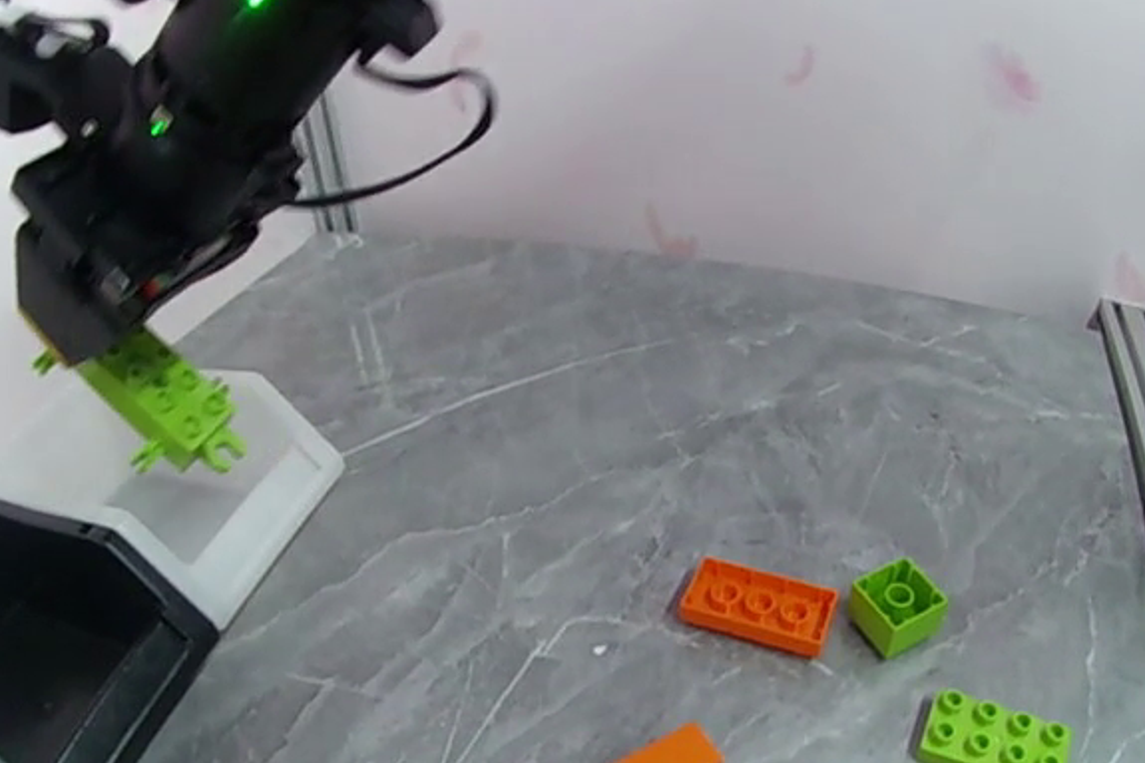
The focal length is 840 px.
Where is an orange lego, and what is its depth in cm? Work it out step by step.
Position in the image: (733, 600)
Edge pixels: (690, 587), (829, 626)
Size in the image = sqrt((829 - 690)**2 + (626 - 587)**2) = 144 px
Physical size ~ 6.4 cm
Distance from the camera = focal length * physical size / size in the image = 840 * 6.4 / 144 = 37.3 cm
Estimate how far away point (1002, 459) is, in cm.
41.2
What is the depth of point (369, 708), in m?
0.344
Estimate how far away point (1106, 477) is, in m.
0.390
